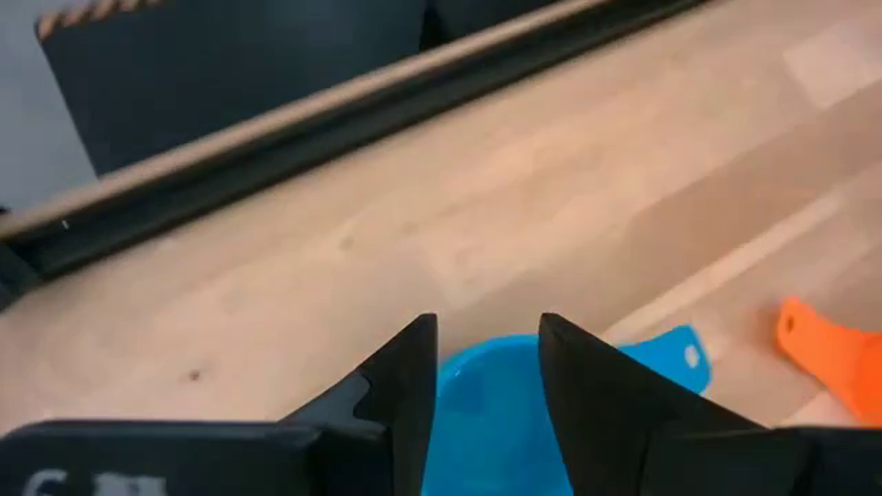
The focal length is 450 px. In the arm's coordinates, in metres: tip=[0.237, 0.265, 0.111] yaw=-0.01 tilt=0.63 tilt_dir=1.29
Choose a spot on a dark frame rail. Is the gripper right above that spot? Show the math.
Dark frame rail: at (345, 117)
Spot straight below the gripper: (422, 350)
Offset right in the picture ~ -0.042 m
Offset up in the picture ~ 0.112 m
Picture right, in the arm's axes = (cos(yaw), sin(yaw)) = (cos(-0.01), sin(-0.01)) = (1.000, -0.010)
Picture up, in the arm's axes = (-sin(yaw), cos(yaw)) = (0.010, 1.000)
Move = offset right * picture right + offset up * picture up = -0.042 * (1.000, -0.010) + 0.112 * (0.010, 1.000) = (-0.041, 0.112) m
Goal = tip + move = (0.237, 0.265) + (-0.041, 0.112) = (0.196, 0.377) m
Length of the move = sqrt((-0.041)**2 + 0.112**2) = 0.119 m
Lined up (within 0.02 m)? 0.119 >= 0.02, so no
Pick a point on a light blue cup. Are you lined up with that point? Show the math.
Light blue cup: at (498, 412)
Spot straight below the gripper: (422, 350)
Offset right in the picture ~ 0.037 m
Offset up in the picture ~ -0.029 m
Picture right, in the arm's axes = (cos(yaw), sin(yaw)) = (cos(-0.01), sin(-0.01)) = (1.000, -0.010)
Picture up, in the arm's axes = (-sin(yaw), cos(yaw)) = (0.010, 1.000)
Move = offset right * picture right + offset up * picture up = 0.037 * (1.000, -0.010) + (-0.029) * (0.010, 1.000) = (0.037, -0.029) m
Goal = tip + move = (0.237, 0.265) + (0.037, -0.029) = (0.274, 0.236) m
Length of the move = sqrt(0.037**2 + (-0.029)**2) = 0.047 m
Lined up (within 0.02 m)? 0.047 >= 0.02, so no
